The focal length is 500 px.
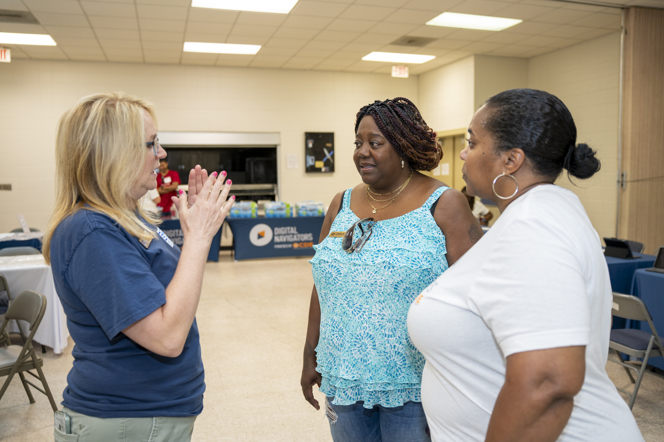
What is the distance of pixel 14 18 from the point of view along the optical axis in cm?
665

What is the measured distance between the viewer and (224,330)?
4758 millimetres

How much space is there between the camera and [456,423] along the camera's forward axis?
1.01 metres

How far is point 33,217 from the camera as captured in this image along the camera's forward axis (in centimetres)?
915

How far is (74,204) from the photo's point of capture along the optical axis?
1161mm

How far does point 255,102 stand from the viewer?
33.1ft

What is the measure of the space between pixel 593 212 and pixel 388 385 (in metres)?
8.06

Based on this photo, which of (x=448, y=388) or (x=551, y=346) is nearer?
(x=551, y=346)

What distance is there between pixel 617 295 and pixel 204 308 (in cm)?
403

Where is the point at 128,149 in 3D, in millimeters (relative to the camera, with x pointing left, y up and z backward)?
(488, 171, -1187)

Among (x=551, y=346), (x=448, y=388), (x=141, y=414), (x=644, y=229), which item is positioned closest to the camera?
(x=551, y=346)

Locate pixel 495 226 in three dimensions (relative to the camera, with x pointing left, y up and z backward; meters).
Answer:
(-0.31, -0.01, -0.95)

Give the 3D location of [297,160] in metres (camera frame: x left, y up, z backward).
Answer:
(0.72, 1.27, -10.45)

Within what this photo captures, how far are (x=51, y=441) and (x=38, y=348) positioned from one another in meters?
1.81

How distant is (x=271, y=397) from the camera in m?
3.35

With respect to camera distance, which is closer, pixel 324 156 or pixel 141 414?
pixel 141 414

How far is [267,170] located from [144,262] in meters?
9.44

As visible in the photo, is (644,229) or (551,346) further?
(644,229)

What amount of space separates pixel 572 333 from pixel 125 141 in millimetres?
1030

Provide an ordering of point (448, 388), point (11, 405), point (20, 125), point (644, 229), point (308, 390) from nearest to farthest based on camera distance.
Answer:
1. point (448, 388)
2. point (308, 390)
3. point (11, 405)
4. point (644, 229)
5. point (20, 125)

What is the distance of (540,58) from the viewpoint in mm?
9273

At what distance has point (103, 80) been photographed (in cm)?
927

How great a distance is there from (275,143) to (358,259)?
29.7 feet
